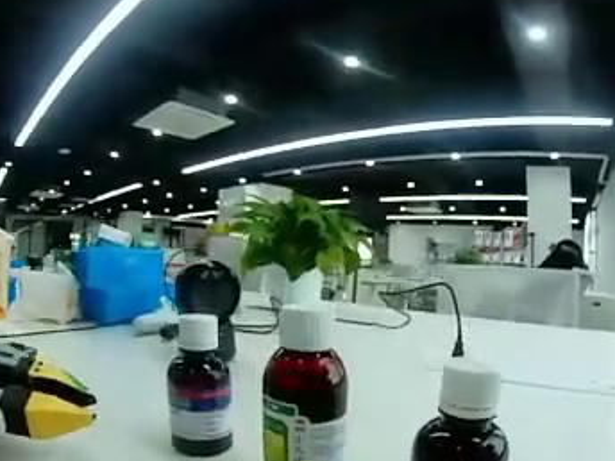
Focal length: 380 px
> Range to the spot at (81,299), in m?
The distance between the lens and the spot at (81,299) is 0.676 m.
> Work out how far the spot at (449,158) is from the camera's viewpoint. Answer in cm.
From where the picture was taken, the spot at (449,158) is about 498.2 cm away.
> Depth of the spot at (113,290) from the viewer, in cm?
The spot at (113,290) appears at a camera distance of 65.4 cm.
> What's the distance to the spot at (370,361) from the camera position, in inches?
The spot at (370,361) appears at a camera distance of 20.1 in.
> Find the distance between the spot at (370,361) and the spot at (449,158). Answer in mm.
In the real scene, the spot at (370,361) and the spot at (449,158) are separated by 5006 mm, point to point.
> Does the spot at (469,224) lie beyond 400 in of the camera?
no
